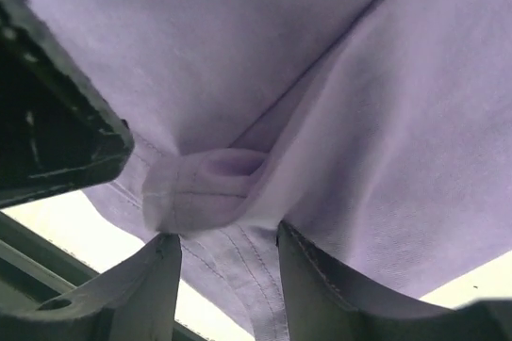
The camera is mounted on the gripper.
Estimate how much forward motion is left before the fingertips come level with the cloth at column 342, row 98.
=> ~0.026 m
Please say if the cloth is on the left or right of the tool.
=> right
